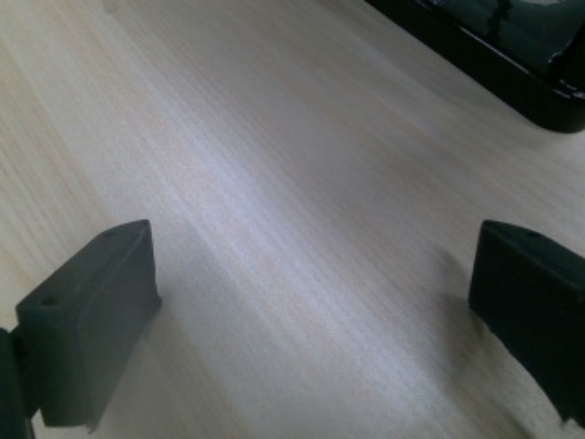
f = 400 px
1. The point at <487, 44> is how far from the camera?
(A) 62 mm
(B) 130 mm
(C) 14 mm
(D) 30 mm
(B)
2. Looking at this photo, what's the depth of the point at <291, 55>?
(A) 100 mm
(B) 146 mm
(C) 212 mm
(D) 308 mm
(B)
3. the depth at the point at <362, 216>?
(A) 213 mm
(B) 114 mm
(B)
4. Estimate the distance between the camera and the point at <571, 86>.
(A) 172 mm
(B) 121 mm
(B)
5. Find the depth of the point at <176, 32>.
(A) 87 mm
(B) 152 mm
(B)
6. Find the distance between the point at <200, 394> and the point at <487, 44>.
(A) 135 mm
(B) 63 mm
(A)
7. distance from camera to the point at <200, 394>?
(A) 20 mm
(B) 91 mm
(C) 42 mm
(B)
